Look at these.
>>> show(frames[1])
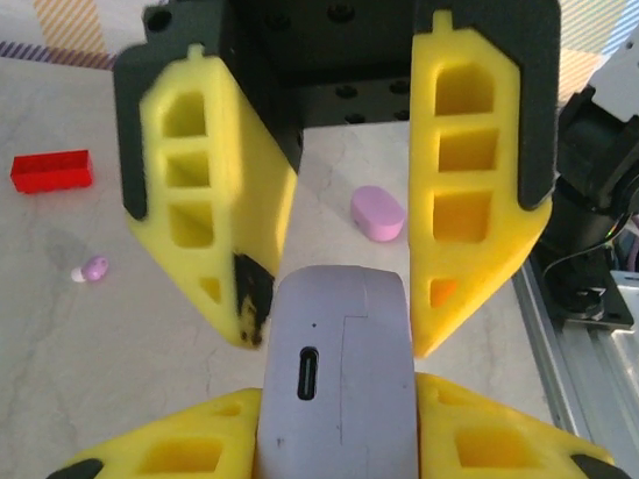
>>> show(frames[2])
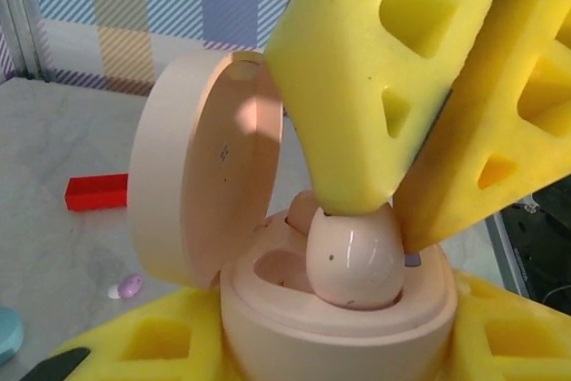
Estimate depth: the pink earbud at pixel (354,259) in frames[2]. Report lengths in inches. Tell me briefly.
Its depth is about 2.5 inches.
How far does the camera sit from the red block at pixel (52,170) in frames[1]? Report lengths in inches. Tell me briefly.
I'd say 16.4 inches.
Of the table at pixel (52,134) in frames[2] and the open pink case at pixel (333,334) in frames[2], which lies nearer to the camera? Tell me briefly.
Going with the open pink case.
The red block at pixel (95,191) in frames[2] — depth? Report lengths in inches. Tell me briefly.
It's roughly 17.9 inches from the lens.
